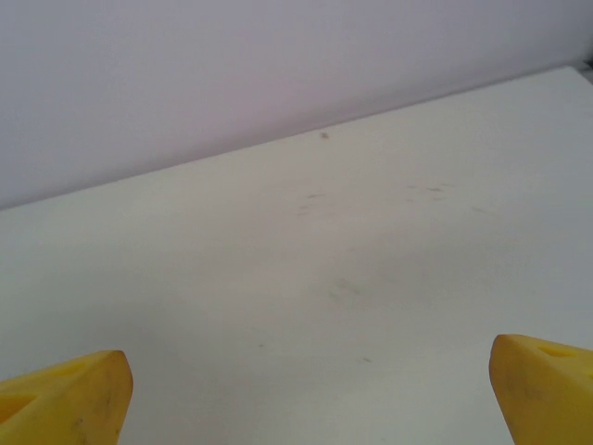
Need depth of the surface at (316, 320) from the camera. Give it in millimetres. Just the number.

351

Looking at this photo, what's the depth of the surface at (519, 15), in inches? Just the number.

16.1

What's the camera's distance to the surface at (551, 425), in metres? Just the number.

0.072

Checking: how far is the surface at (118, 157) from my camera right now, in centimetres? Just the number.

55.4

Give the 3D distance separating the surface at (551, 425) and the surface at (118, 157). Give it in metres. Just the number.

0.600

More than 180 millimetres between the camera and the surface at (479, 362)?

Yes.

